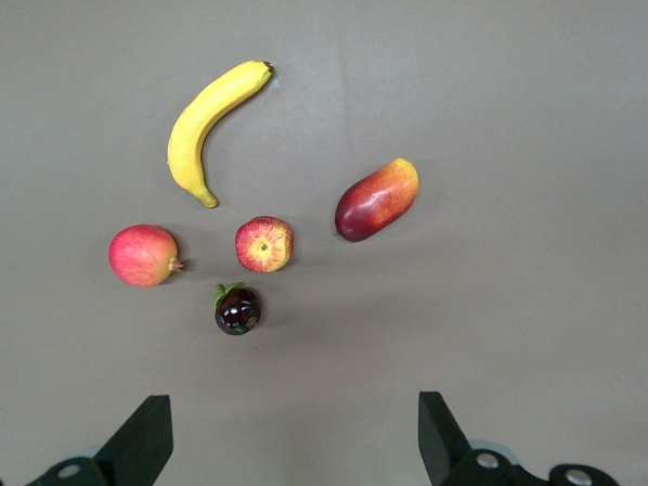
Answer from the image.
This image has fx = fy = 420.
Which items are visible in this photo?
The photo shows a yellow banana, a red and yellow mango-like fruit, a pinkish-red pomegranate-like fruit, a red and yellow apple-like fruit, a small dark fruit with green leaves, and two black gripper fingers.
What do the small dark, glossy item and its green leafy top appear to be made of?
Apparently shiny plastic.
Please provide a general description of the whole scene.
Several fruit-like items are spread out on a plain grey surface, seen from above. Two black gripper fingers reach in from the bottom edge of the photo. The rest of the surface is largely empty.
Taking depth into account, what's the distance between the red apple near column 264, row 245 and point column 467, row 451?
15.8 in.
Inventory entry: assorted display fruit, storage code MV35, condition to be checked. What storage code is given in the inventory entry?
The storage code given in the entry is MV35.
